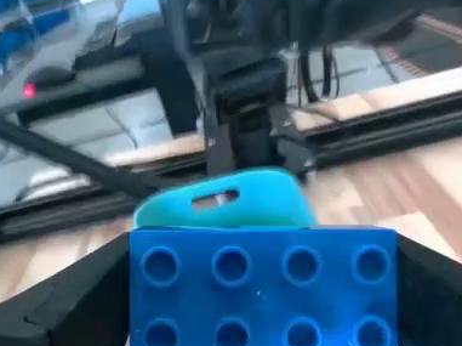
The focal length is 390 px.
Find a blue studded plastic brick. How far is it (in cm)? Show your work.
Position in the image: (263, 295)
Opposite edges: (130, 297), (395, 295)
Apparent span = sqrt((395 - 130)**2 + (297 - 295)**2) = 265 px
True span ~ 6.0 cm
Distance = focal length * true span / apparent span = 390 * 6.0 / 265 = 8.8 cm
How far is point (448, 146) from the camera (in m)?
0.450
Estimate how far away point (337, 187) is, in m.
0.441
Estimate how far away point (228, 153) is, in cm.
47.0
